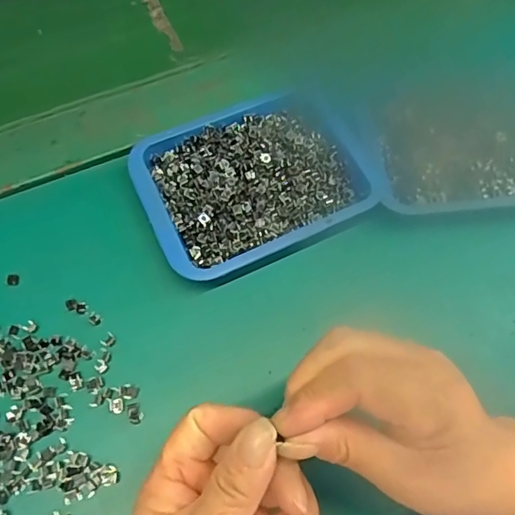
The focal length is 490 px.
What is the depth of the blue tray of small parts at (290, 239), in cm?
35.3
